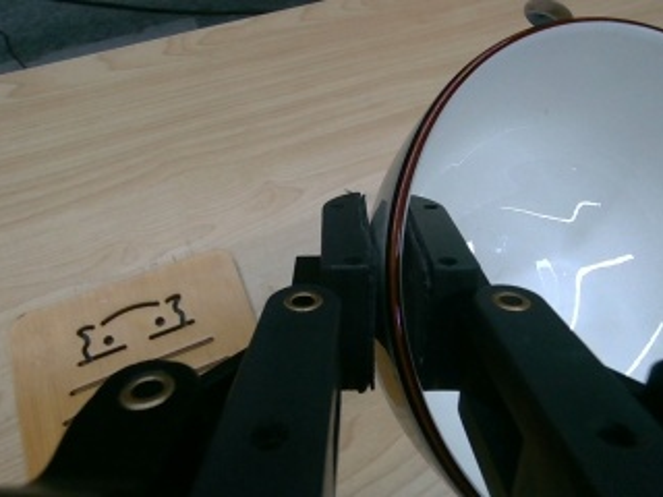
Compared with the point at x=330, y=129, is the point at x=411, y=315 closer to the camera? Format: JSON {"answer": true}
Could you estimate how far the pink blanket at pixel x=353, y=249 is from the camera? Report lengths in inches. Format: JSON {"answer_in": null}
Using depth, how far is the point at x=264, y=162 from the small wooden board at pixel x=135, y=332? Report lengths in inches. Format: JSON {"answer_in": 5.9}
